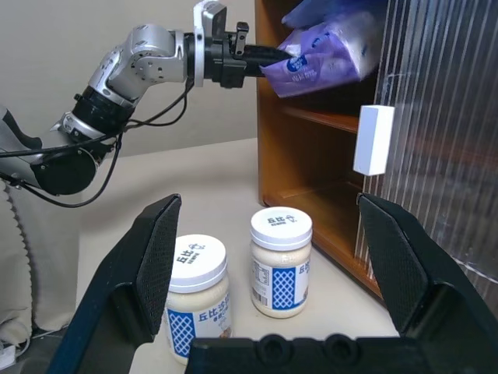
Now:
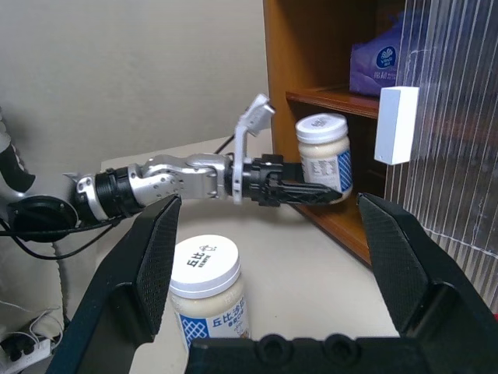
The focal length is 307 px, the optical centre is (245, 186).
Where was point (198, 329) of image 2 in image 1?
[184, 324]
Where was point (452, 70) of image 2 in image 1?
[423, 94]
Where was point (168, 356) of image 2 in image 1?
[151, 353]
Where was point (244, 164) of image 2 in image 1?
moved
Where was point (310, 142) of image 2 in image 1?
moved
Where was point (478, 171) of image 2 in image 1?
[443, 185]
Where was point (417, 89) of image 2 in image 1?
[393, 108]
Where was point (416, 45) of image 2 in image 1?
[393, 69]
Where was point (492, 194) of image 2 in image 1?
[454, 204]
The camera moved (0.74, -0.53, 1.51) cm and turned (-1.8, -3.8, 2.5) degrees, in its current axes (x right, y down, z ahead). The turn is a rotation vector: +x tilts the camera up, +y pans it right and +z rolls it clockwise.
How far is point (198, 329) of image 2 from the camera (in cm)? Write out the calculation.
Same point in image 1: (184, 324)
Lens distortion: small
Corrected for the turn = (184, 324) rotated by (1.8, 3.8, -2.5) degrees = (211, 313)
Disparity in y = 313 - 329 = -16 px
Pixels from centre = 313 - 186 = 127 px
Depth = (focal length * move down - pixels from centre * move ahead) / disparity = (307 * (-0.53) - 127 * 1.51) / (-16) = (-162.71 - 191.77) / (-16) = -354.48 / (-16) = 22.2 cm
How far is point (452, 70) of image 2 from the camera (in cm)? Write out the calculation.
Same point in image 1: (423, 94)
Lens distortion: small
Corrected for the turn = (423, 94) rotated by (1.8, 3.8, -2.5) degrees = (449, 71)
Disparity in x = 449 - 452 = -3 px, too small to triangulate
Depth by eye ~ 19.2 cm
